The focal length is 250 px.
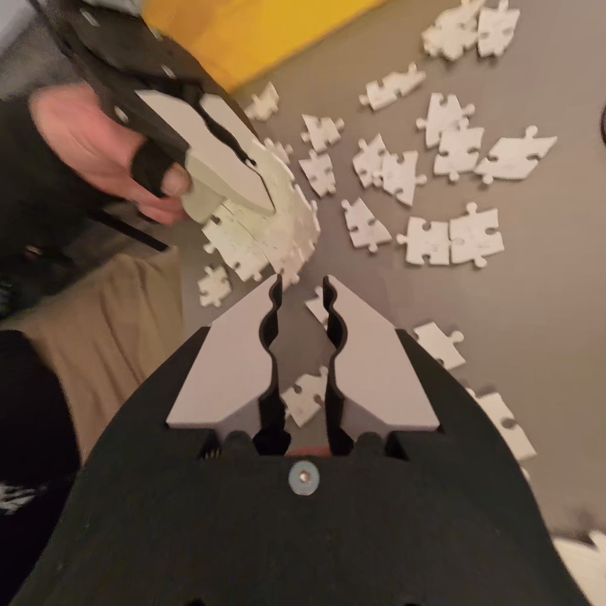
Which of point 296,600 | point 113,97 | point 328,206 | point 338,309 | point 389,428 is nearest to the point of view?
point 296,600

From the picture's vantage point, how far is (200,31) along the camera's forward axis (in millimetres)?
227

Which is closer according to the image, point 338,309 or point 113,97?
point 338,309

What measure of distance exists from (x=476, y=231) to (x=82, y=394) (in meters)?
0.38

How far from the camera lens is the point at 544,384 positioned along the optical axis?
5.01 inches

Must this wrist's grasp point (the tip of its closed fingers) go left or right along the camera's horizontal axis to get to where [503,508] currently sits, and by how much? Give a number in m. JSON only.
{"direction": "right", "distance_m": 0.038}

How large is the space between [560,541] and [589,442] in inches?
1.76

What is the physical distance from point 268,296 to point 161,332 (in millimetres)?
253

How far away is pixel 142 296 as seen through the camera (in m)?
0.31

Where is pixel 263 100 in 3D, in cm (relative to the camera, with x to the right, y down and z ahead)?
(-4.0, -20.2, 25.4)

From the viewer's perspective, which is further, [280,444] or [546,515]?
[280,444]

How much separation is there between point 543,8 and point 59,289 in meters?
2.11

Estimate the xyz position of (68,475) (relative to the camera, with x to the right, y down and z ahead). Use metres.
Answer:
(-0.206, 0.152, 0.223)

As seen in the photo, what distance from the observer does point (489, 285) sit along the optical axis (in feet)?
0.48

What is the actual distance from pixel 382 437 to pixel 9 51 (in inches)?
185.17

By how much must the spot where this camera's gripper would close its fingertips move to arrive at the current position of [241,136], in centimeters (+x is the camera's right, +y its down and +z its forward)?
(-4.2, -9.8, 2.0)

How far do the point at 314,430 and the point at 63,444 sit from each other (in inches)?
9.58

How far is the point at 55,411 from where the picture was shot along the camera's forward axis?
245mm

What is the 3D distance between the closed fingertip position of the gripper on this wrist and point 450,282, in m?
0.09

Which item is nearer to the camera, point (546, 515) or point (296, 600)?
point (296, 600)

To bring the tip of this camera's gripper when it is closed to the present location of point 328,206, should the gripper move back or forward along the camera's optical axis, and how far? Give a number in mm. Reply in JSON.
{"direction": "forward", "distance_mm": 48}

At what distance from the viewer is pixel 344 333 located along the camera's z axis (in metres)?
0.09

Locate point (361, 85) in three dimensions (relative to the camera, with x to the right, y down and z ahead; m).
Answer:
(0.050, -0.185, 0.216)

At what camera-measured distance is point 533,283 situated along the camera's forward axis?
5.49 inches

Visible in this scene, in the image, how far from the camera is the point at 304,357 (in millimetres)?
177

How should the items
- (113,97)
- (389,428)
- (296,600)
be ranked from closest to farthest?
(296,600) < (389,428) < (113,97)

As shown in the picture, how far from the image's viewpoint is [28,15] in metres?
2.42
